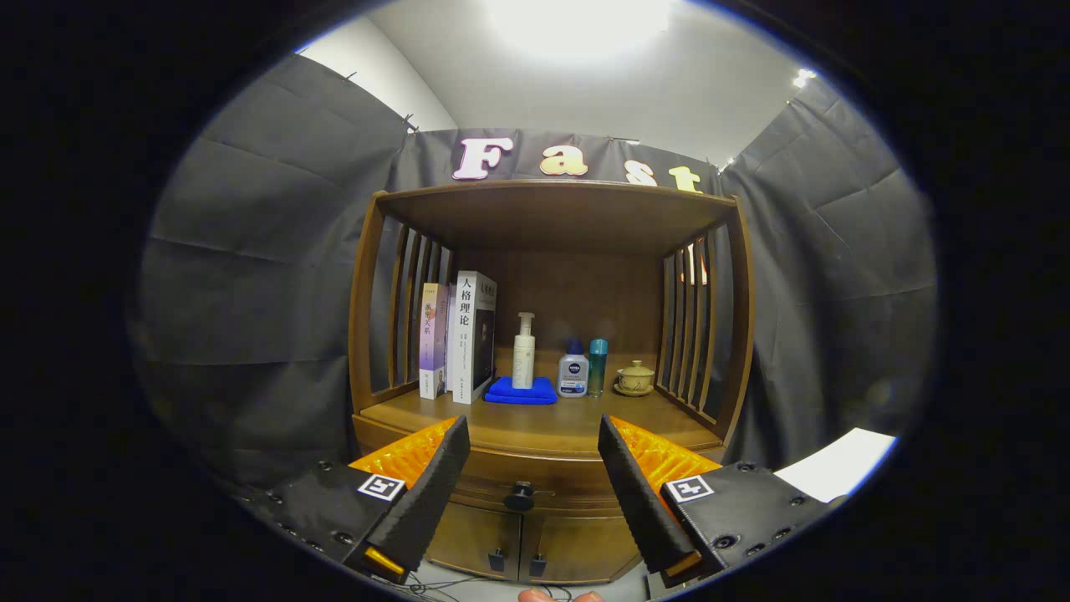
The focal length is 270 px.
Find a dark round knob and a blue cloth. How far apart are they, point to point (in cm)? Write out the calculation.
Dark round knob: pixel (518, 500), depth ≈ 26.3 cm
Blue cloth: pixel (537, 395), depth ≈ 48.4 cm
Offset across the image ≈ 9.4 cm
Depth offset = 48.4 − 26.3 = 22.1 cm
Distance = √(offset across the image² + depth offset²) = √(9.4² + 22.1²) = 24.0 cm
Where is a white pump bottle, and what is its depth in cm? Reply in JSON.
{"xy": [522, 341], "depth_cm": 54.5}
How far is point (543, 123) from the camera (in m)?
2.09
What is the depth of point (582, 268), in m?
0.65
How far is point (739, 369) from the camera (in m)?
0.29
